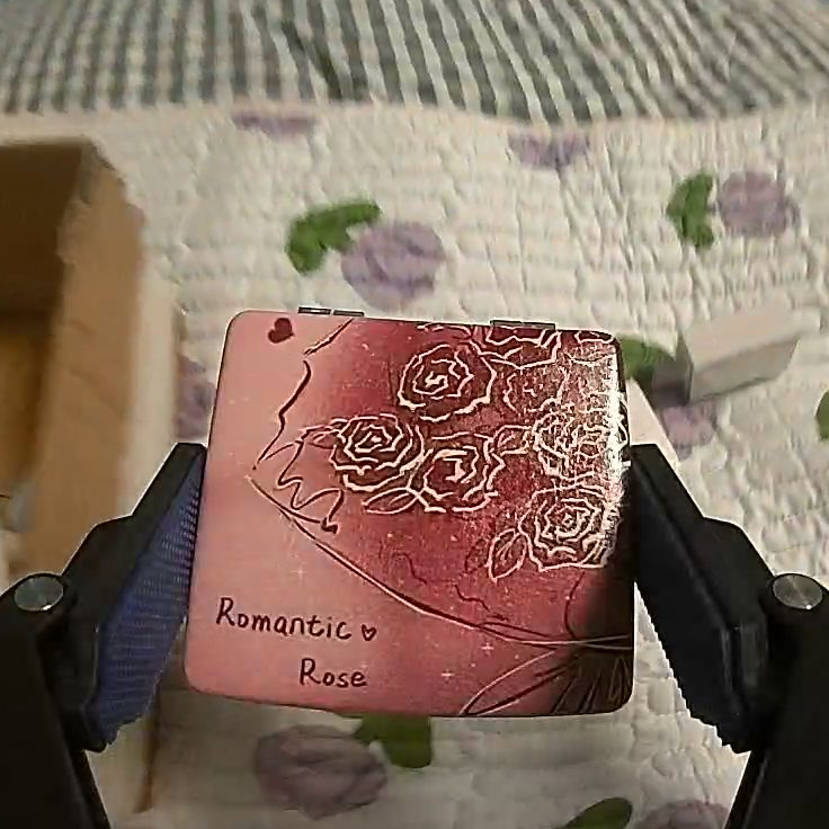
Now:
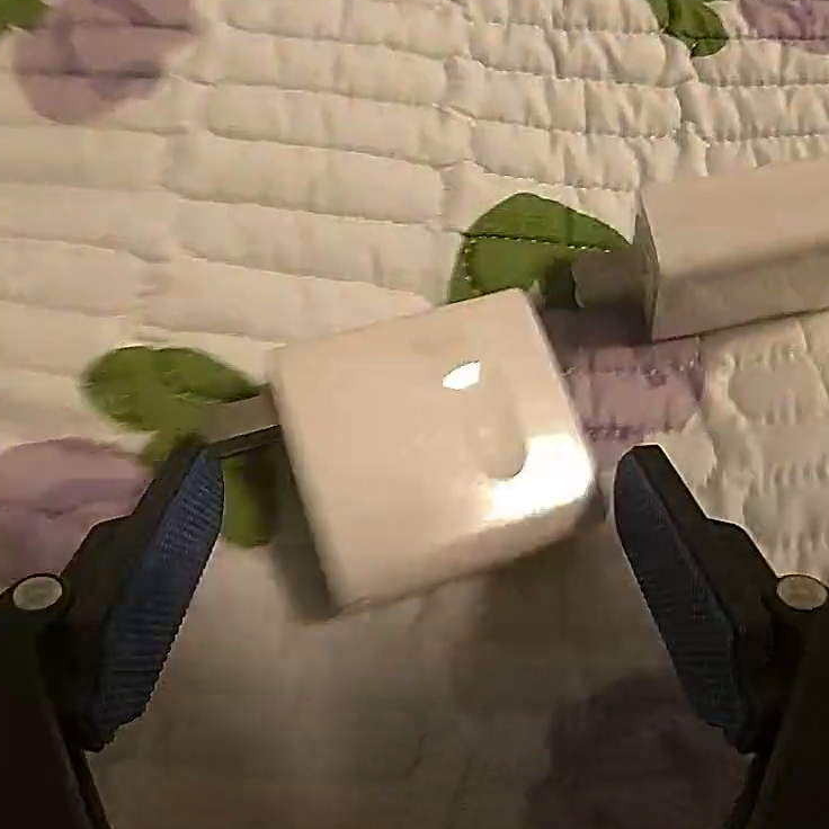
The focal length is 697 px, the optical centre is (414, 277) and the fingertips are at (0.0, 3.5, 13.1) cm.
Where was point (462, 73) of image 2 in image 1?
[583, 275]
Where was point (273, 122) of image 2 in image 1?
[498, 308]
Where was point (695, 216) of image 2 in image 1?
[706, 342]
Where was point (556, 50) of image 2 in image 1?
[628, 257]
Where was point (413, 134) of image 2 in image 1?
[566, 309]
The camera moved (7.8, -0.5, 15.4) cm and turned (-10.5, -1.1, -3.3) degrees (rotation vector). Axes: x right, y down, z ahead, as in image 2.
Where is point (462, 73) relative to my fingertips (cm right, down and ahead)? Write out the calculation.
Same point in image 1: (583, 275)
Lens distortion: small
Corrected for the turn = (583, 275) rotated by (10.5, 1.1, 3.3) degrees = (604, 156)
Parallax in x = 604 - 462 = 142 px
Pixels from centre = 604 - 414 = 190 px
Depth = (focal length * move right - pixels from centre * move ahead) / parallax = (697 * 7.8 - 190 * 15.4) / 142 = (5436.6 - 2926) / 142 = 2510.6 / 142 = 17.7 cm
Right of the camera = (x - centre x) * depth / focal length = (462 - 414) * 17.7 / 697 = 1.2 cm
Down from the camera = (y - centre y) * depth / focal length = (73 - 277) * 17.7 / 697 = -5.2 cm
From the fingertips = (right, down, depth) - fingertips = (1.2, -5.2, 17.7) - (0.0, 3.5, 13.1) = (1.2, -8.7, 4.6) cm
Would the fingertips close on that exact spot? no
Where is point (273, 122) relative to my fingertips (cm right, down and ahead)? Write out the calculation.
Same point in image 1: (498, 308)
Lens distortion: small
Corrected for the turn = (498, 308) rotated by (10.5, 1.1, 3.3) degrees = (514, 185)
Parallax in x = 514 - 273 = 241 px
Pixels from centre = 514 - 414 = 100 px
Depth = (focal length * move right - pixels from centre * move ahead) / parallax = (697 * 7.8 - 100 * 15.4) / 241 = (5436.6 - 1540) / 241 = 3896.6 / 241 = 16.2 cm
Right of the camera ~ -3.4 cm
Down from the camera ~ -3.7 cm
From the fingertips = (right, down, depth) - fingertips = (-3.4, -3.7, 16.2) - (0.0, 3.5, 13.1) = (-3.4, -7.2, 3.1) cm
Would the fingertips close on that exact spot? no
